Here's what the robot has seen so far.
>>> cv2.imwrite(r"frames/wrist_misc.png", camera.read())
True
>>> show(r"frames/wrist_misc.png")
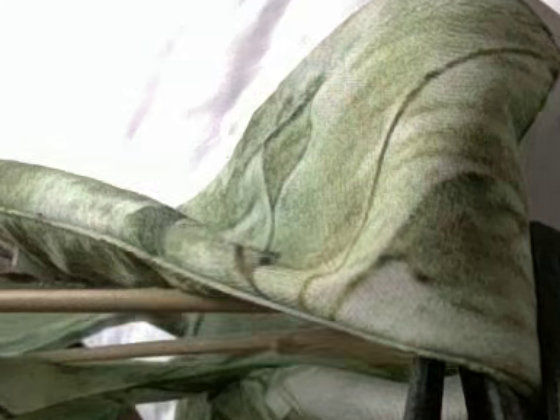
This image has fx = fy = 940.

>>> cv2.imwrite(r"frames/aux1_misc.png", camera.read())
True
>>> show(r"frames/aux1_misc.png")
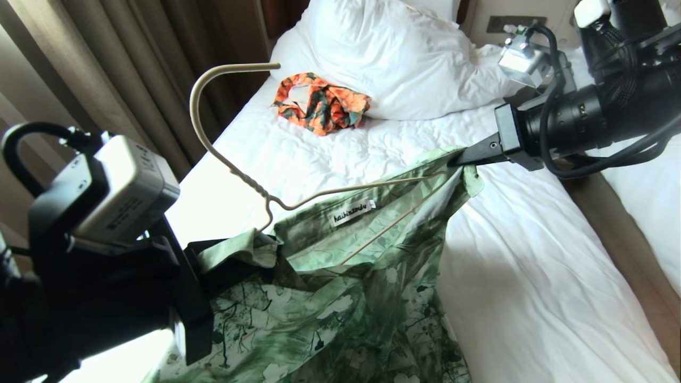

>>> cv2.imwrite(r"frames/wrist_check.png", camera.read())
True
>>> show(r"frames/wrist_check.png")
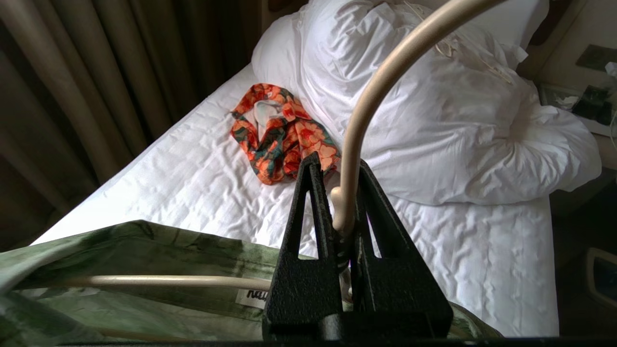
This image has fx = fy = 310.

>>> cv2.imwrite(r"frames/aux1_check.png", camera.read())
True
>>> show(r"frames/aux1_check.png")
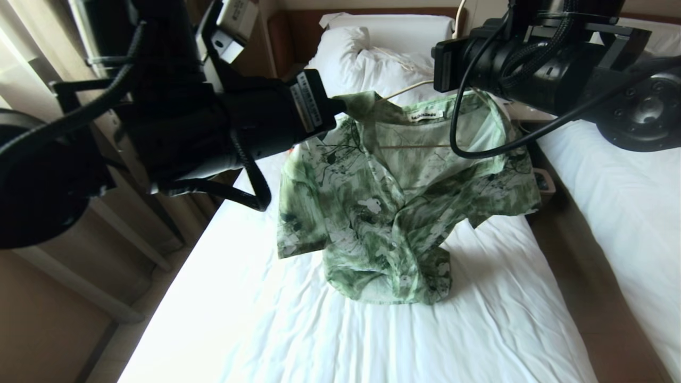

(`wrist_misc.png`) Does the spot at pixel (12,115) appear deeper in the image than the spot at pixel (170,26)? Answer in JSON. {"estimate": true}
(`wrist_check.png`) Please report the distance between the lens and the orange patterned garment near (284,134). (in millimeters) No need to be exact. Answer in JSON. {"estimate_mm": 868}
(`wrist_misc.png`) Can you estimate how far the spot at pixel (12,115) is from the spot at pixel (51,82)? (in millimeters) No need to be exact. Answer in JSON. {"estimate_mm": 55}
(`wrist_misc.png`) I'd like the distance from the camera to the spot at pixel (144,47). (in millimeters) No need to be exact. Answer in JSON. {"estimate_mm": 654}
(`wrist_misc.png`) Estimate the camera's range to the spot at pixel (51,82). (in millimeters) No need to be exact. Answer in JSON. {"estimate_mm": 722}
